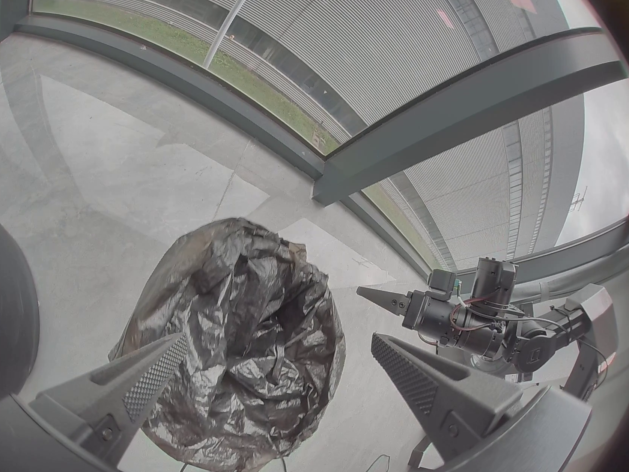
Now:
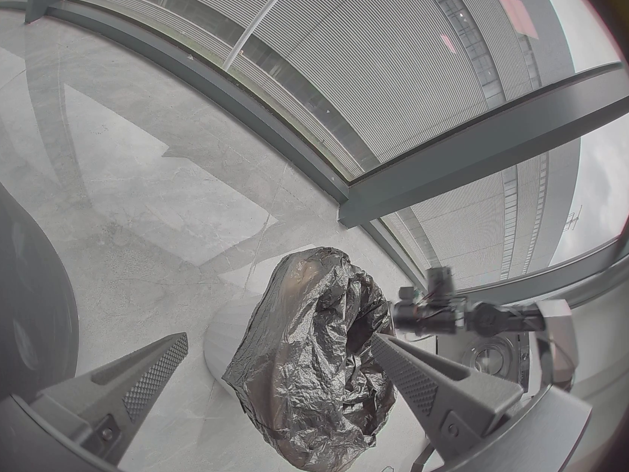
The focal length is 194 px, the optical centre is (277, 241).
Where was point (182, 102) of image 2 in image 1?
[134, 92]
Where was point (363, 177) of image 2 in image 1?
[339, 149]
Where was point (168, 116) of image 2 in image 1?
[118, 108]
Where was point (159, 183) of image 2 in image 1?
[106, 174]
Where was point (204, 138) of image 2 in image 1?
[154, 124]
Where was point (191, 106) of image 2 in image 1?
[143, 94]
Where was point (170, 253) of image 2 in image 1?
[115, 240]
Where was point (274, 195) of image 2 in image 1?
[231, 174]
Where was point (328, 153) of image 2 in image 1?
[300, 127]
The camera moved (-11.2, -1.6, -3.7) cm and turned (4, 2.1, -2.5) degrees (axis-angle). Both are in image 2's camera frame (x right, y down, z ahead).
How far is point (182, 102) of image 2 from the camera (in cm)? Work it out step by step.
Same point in image 1: (134, 92)
Lens distortion: too large to triangulate
Depth by eye: about 37.0 cm
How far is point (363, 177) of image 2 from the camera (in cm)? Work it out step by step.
Same point in image 1: (339, 149)
Lens distortion: too large to triangulate
Depth by eye: about 62.1 cm
